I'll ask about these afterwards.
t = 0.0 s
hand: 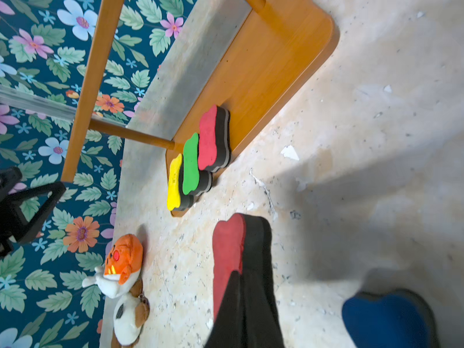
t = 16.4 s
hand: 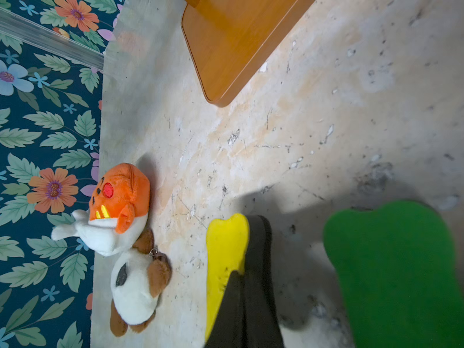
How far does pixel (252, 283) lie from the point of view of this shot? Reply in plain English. Looks like 3.2 inches.
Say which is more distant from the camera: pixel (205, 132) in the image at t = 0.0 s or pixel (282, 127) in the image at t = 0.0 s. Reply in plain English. That would be pixel (205, 132) in the image at t = 0.0 s.
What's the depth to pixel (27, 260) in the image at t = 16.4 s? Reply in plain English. Depth: 17.3 inches.
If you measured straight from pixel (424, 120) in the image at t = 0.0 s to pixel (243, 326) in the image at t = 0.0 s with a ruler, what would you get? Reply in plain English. I'd say 5.3 inches.
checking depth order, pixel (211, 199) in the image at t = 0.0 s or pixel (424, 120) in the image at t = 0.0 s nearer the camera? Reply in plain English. Pixel (424, 120) in the image at t = 0.0 s is in front.
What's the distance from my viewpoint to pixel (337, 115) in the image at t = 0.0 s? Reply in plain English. Pixel (337, 115) in the image at t = 0.0 s sits about 5.6 inches away.
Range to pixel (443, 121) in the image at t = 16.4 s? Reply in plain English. Its depth is about 2.9 inches.
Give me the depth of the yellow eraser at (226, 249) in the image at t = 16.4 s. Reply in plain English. That's 3.8 inches.
